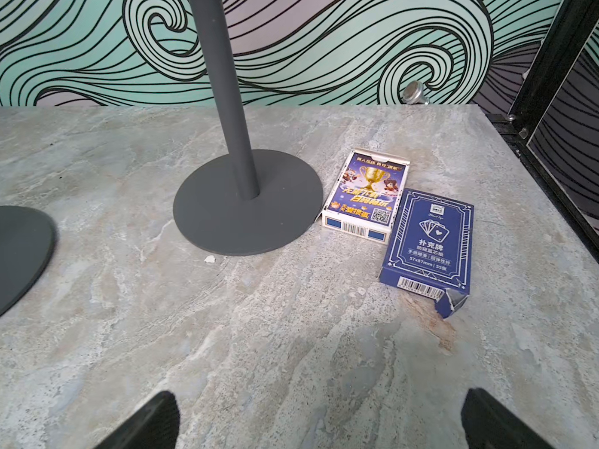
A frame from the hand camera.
fingertips → the blue box at (x=426, y=266)	15 cm
